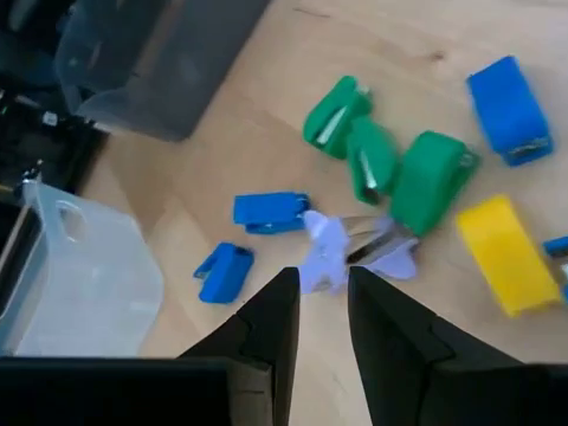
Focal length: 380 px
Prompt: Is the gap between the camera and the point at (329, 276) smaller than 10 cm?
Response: No.

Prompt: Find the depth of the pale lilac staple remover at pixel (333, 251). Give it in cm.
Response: Estimated at 14.7 cm.

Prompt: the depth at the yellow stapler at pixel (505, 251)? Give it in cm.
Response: Close to 12.2 cm.

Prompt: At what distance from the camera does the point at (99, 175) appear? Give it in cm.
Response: About 42.7 cm from the camera.

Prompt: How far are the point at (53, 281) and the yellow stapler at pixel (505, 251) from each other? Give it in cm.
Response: It's about 22.7 cm.

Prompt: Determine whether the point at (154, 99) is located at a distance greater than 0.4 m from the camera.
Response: No.

